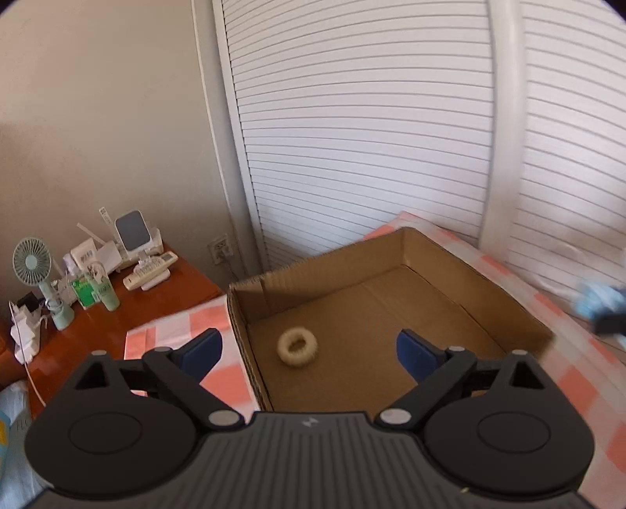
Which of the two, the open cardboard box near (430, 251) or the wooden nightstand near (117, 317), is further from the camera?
It's the wooden nightstand.
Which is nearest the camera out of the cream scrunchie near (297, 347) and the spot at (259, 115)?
It's the cream scrunchie near (297, 347).
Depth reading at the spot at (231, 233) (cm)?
I'd estimate 101.0cm.
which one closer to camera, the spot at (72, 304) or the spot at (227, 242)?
The spot at (72, 304) is nearer.
